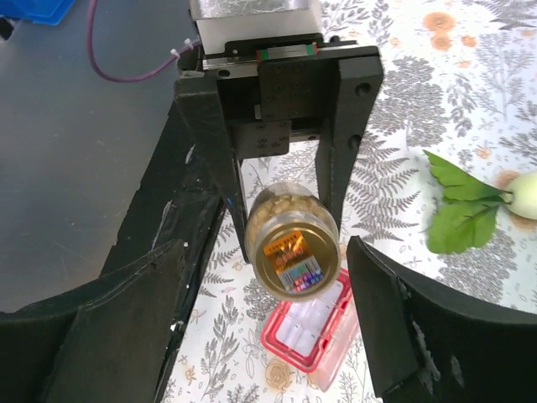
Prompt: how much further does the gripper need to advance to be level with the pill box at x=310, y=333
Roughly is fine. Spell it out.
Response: forty-one millimetres

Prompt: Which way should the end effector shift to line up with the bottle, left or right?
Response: right

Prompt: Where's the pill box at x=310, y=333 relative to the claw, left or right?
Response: right

